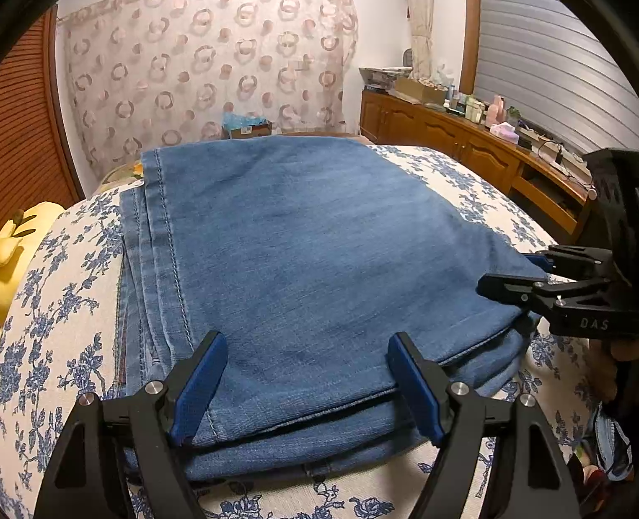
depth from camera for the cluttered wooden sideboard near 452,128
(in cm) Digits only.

122.8

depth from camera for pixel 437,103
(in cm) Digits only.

142.1

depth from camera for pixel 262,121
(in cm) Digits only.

167.1

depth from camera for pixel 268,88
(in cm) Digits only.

161.4

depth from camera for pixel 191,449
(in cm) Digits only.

6.4

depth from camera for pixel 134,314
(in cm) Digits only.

13.4

